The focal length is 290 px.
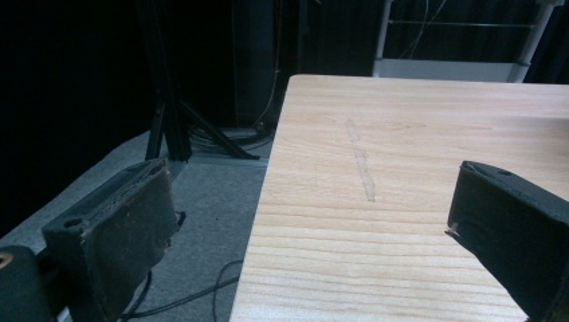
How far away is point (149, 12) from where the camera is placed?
84.0cm

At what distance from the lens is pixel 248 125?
56.33 inches
